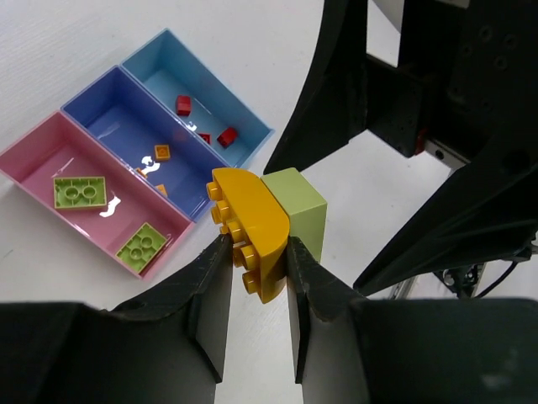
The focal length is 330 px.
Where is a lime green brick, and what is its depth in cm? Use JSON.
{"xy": [296, 212], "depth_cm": 14.0}
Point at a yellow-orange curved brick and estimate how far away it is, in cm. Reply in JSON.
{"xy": [250, 229], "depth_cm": 13.3}
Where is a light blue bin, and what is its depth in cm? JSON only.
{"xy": [158, 72], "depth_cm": 41.7}
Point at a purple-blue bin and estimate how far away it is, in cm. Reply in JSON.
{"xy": [108, 119], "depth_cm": 38.3}
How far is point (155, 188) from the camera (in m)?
0.327
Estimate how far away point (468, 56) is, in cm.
13.3
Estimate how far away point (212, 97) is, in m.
0.412
